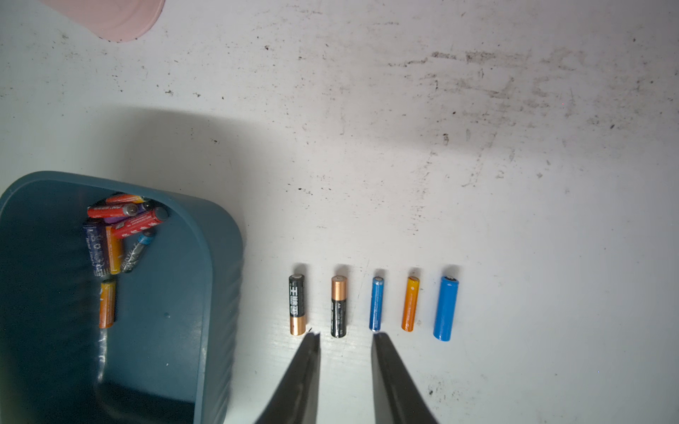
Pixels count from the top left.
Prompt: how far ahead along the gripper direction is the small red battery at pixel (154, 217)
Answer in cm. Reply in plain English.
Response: Projected onto the approach axis, the distance from the fingertips to the small red battery at pixel (154, 217) comes to 12.1 cm.

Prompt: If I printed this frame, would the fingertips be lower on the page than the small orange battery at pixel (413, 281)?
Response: Yes.

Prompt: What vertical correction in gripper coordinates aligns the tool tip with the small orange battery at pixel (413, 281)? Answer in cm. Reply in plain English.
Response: In gripper coordinates, the vertical correction needed to align with the small orange battery at pixel (413, 281) is 5.2 cm down.

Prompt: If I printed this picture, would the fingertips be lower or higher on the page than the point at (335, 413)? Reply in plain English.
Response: The fingertips are higher in the picture.

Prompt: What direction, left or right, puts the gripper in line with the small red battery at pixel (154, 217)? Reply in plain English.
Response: To center on the small red battery at pixel (154, 217), the arm must translate left.

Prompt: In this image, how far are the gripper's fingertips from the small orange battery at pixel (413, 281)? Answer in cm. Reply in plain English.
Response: Measured at the fingertips, my distance to the small orange battery at pixel (413, 281) is 12.4 cm.

